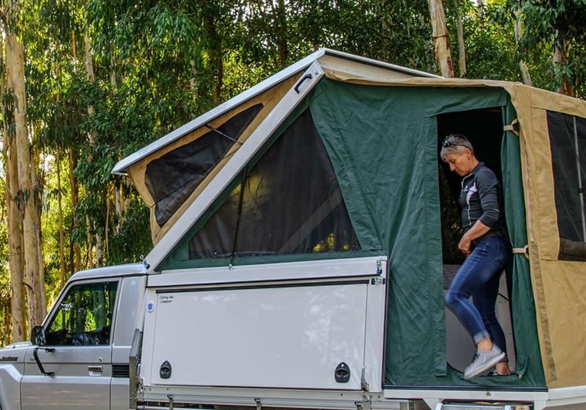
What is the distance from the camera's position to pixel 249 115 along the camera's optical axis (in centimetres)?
732

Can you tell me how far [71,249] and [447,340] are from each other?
1828 cm

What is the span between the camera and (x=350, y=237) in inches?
265

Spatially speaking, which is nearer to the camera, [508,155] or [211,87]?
[508,155]

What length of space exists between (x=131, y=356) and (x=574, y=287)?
3274 millimetres

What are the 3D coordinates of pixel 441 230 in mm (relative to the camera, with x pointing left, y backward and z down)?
(-1029, -7201, 178)

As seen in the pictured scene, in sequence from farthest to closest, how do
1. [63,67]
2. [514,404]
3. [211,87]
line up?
[63,67] → [211,87] → [514,404]

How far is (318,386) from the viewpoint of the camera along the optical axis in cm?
654

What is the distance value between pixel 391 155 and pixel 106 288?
8.88ft

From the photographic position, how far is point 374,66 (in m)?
7.37

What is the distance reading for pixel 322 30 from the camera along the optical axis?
45.8ft

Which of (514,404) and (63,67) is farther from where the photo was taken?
(63,67)

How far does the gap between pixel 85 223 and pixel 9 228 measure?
3.11 metres

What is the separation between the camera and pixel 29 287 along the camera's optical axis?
16502 millimetres

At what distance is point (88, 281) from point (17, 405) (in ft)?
4.08

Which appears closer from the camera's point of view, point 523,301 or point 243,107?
point 523,301

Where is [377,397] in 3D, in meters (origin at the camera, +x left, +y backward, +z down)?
(-0.52, -6.32, 1.19)

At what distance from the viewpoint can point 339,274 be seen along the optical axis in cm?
661

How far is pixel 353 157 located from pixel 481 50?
9322 mm

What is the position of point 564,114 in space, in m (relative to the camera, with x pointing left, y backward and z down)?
(-1.72, -6.67, -0.58)

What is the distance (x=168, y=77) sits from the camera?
1415cm

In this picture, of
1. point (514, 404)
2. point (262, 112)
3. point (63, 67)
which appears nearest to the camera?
point (514, 404)

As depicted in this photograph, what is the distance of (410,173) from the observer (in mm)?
6570
